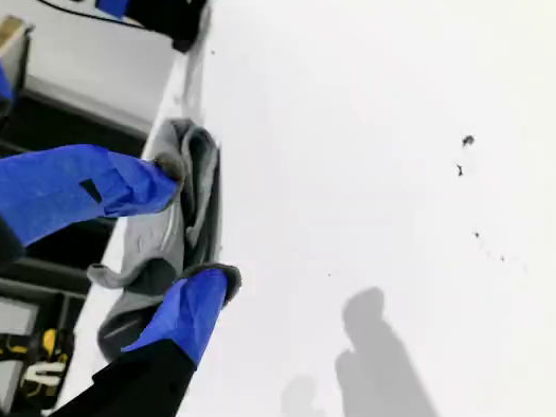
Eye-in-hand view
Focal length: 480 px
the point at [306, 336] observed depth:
18cm
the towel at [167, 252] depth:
29cm
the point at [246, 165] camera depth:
29cm
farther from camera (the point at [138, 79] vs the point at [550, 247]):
the point at [138, 79]
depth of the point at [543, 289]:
11cm
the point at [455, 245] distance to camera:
13cm
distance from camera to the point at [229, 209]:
29cm
